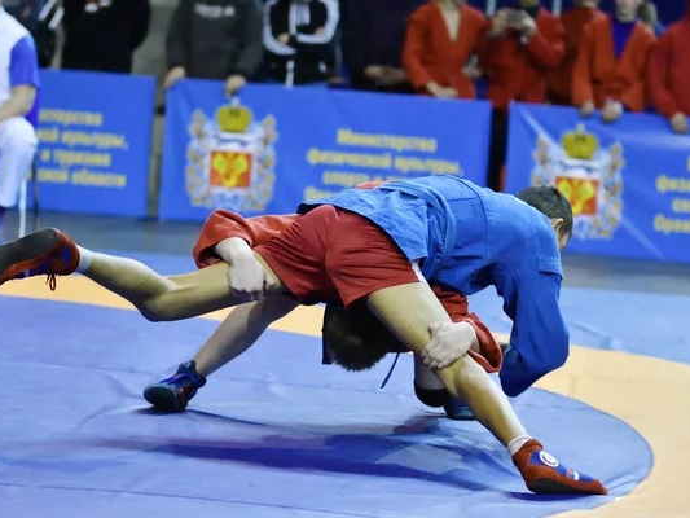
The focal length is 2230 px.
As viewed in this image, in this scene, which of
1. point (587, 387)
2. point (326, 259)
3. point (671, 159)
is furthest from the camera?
point (671, 159)

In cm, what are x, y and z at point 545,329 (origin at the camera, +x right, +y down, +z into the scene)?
(62, 22, 686)

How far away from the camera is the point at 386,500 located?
20.1ft

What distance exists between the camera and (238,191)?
55.5 feet

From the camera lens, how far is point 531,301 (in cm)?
688

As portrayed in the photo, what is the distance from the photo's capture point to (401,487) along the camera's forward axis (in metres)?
6.39

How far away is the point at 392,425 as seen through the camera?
305 inches

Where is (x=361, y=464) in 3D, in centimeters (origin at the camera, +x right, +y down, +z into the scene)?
(5, 62, 678)

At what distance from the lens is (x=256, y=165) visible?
16.9 m

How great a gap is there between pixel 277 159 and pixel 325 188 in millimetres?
429

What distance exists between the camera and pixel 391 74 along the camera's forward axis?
17540 millimetres

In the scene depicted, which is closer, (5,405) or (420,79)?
(5,405)

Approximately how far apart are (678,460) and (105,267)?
6.41 feet

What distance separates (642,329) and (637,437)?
3.97m

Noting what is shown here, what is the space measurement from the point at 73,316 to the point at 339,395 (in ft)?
7.11

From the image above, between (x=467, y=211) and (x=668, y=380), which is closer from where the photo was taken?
(x=467, y=211)

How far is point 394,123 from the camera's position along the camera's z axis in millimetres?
16672

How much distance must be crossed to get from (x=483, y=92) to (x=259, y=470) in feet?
44.4

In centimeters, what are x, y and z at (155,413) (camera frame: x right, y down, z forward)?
(-64, 52, 754)

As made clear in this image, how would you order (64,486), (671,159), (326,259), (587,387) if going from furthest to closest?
(671,159)
(587,387)
(326,259)
(64,486)

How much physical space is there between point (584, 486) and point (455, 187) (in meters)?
1.33

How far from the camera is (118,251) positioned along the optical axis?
1387 centimetres

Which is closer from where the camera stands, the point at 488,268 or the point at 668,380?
the point at 488,268
